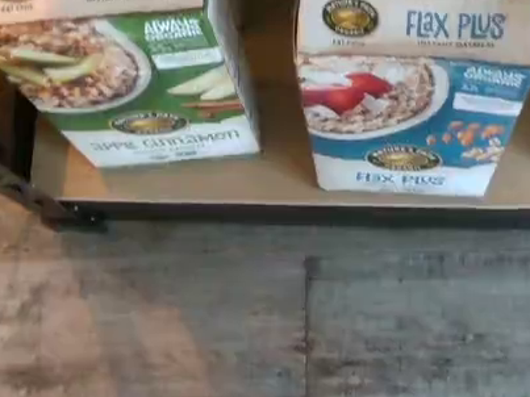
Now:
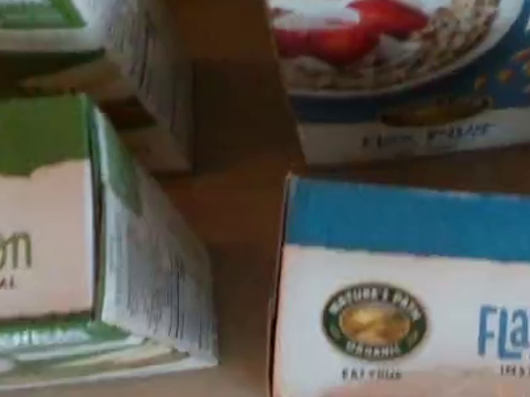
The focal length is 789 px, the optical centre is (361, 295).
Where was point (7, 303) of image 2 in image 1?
[159, 4]
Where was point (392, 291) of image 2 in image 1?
[360, 1]
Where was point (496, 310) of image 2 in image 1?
[416, 13]
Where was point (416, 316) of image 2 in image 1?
[372, 15]
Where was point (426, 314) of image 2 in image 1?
[378, 14]
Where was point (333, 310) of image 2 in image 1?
[328, 10]
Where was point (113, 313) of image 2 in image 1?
[211, 18]
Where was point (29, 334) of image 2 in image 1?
[170, 22]
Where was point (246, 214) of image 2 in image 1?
[279, 55]
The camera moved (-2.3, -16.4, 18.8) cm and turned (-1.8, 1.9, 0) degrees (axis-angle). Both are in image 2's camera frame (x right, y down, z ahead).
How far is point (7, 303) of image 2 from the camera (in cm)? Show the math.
In image 1: (159, 4)
Lens distortion: small
Corrected for the turn = (159, 4) rotated by (1.8, -1.9, 0) degrees = (128, -27)
Parallax in y = -27 - 303 = -330 px
Pixels from centre = -27 - 295 = -322 px
Depth = (focal length * move down - pixels from centre * move ahead) / parallax = (789 * (-16.4) - (-322) * 18.8) / (-330) = (-12939.6 - (-6053.6)) / (-330) = -6886 / (-330) = 20.9 cm
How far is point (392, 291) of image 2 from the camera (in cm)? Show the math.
In image 1: (360, 1)
Lens distortion: small
Corrected for the turn = (360, 1) rotated by (1.8, -1.9, 0) degrees = (334, -28)
Parallax in y = -28 - 291 = -319 px
Pixels from centre = -28 - 295 = -323 px
Depth = (focal length * move down - pixels from centre * move ahead) / parallax = (789 * (-16.4) - (-323) * 18.8) / (-319) = (-12939.6 - (-6072.4)) / (-319) = -6867.2 / (-319) = 21.5 cm
